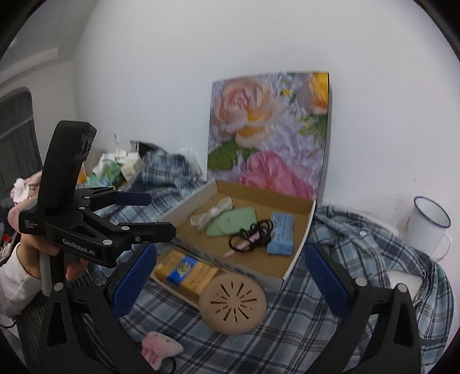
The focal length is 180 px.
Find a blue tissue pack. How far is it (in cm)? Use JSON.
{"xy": [281, 244], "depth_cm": 25.7}
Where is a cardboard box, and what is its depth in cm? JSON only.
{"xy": [258, 261], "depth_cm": 25.6}
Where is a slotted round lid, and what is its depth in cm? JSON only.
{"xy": [232, 304], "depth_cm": 17.8}
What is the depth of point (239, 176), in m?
0.423
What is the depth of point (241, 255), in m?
0.272
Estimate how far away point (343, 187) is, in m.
0.350
